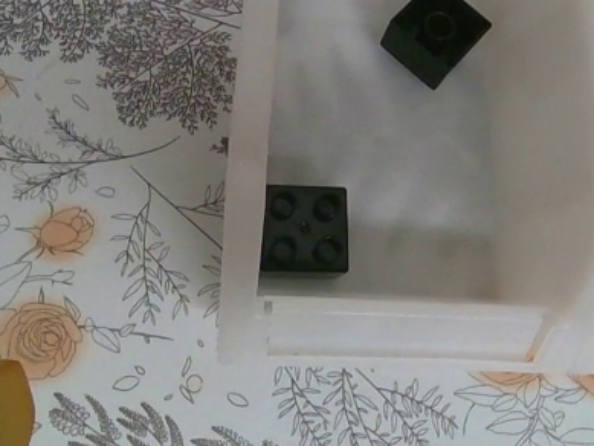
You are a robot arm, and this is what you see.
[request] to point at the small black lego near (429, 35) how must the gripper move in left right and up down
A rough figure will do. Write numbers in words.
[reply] Four centimetres to the right and one centimetre up
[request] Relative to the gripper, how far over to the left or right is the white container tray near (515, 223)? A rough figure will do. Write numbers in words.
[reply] Eight centimetres to the right
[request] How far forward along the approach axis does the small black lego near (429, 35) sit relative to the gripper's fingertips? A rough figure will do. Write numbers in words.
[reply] Seventeen centimetres
